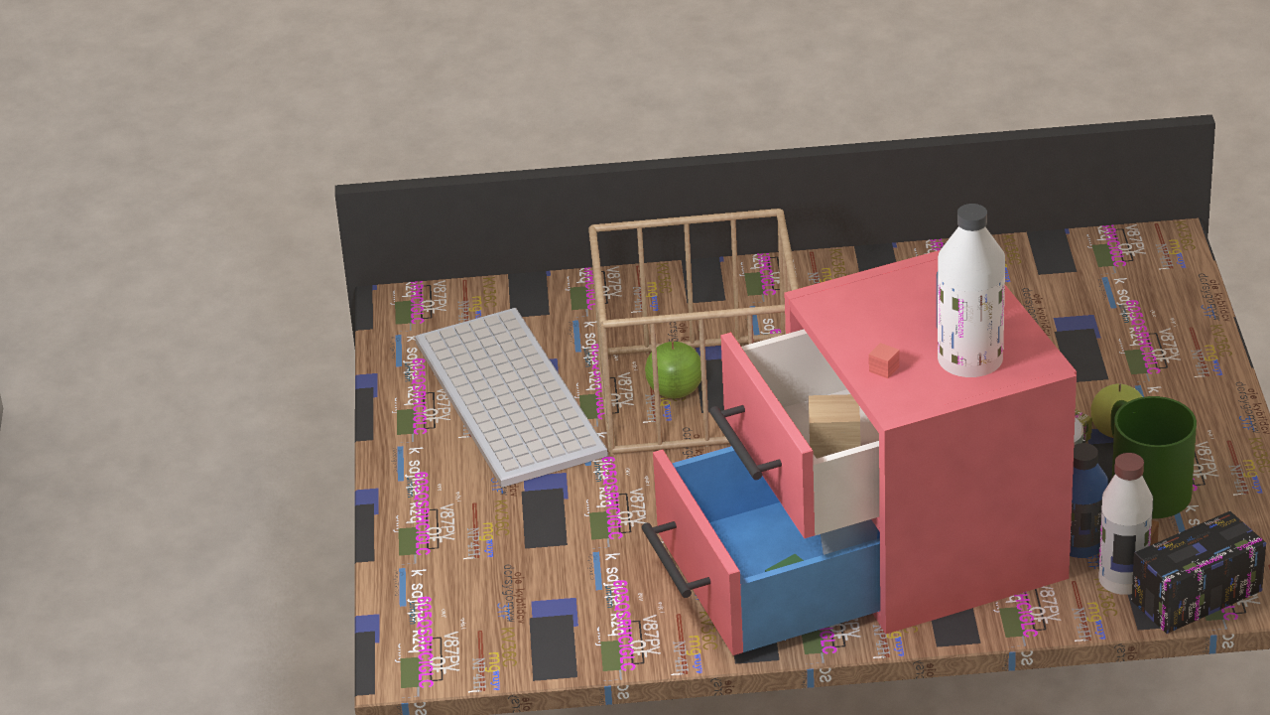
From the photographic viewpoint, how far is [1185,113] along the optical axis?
5384 mm

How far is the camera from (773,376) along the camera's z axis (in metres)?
3.571

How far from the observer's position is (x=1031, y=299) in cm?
398.1

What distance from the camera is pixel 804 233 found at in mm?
4071

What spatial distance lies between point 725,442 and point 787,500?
1.129ft

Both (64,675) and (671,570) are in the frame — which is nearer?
(671,570)

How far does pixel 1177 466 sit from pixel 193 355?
1886mm

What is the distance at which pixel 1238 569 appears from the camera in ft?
11.498

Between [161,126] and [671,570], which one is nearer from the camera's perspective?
[671,570]

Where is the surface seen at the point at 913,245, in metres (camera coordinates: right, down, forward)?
(0.345, -0.138, 4.081)

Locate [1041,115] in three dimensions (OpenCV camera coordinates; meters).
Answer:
(0.666, -0.396, 5.402)

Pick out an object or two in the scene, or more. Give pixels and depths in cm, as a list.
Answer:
- mug (1158, 447): 358.8 cm

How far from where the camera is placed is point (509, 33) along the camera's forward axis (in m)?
5.689

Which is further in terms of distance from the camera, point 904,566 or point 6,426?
point 6,426

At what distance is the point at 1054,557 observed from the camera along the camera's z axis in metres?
3.552

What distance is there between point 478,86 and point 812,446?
218.7 centimetres

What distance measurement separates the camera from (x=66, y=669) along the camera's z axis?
445.9 cm

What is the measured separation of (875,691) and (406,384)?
32.92 inches
